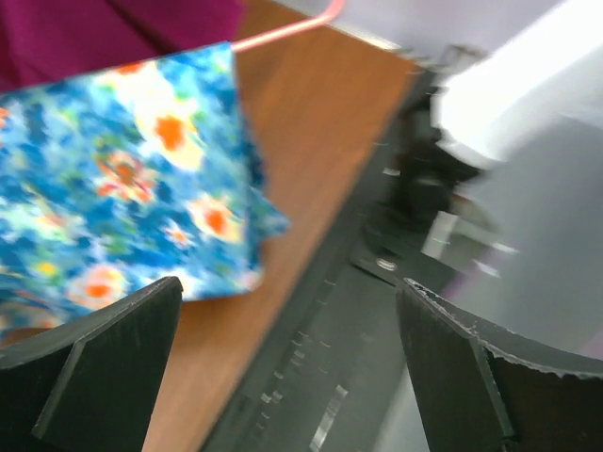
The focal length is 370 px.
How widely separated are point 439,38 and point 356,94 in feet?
0.587

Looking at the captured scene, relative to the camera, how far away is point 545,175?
18.27 inches

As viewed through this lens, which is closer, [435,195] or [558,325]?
[435,195]

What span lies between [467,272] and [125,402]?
376mm

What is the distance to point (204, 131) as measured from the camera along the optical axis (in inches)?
7.77

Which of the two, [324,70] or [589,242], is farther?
[324,70]

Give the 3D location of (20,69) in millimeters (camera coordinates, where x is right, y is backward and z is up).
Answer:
(-232, -293, 129)

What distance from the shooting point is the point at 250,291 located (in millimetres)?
388

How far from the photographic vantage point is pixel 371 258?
0.403 meters

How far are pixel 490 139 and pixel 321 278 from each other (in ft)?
0.699

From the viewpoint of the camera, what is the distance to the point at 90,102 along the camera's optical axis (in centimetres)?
18.3

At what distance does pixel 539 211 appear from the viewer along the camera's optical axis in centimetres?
44.1

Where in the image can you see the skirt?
(122, 179)

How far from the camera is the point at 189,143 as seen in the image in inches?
7.95

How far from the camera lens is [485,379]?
77 millimetres

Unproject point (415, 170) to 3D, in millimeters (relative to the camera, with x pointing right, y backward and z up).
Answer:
(93, -315, 50)

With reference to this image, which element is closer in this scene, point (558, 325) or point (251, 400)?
point (251, 400)

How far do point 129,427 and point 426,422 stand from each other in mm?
89
